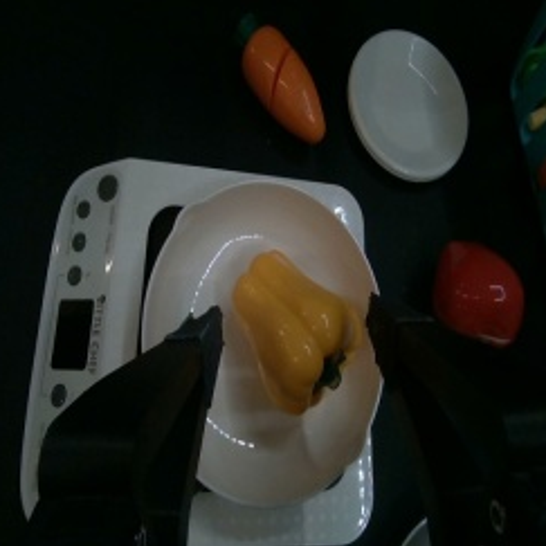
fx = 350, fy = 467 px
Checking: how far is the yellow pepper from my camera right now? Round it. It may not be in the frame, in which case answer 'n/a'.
~17 centimeters
